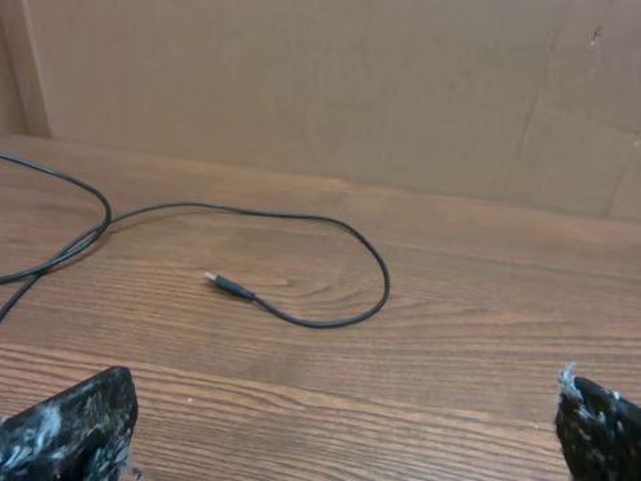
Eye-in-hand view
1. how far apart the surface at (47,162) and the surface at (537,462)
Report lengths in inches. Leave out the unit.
26
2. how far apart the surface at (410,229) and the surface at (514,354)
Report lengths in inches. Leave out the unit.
8
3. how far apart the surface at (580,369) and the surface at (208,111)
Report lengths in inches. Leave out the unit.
21
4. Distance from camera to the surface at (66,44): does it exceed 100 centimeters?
no
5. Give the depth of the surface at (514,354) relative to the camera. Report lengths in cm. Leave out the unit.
34
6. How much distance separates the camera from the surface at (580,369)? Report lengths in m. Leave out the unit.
0.33
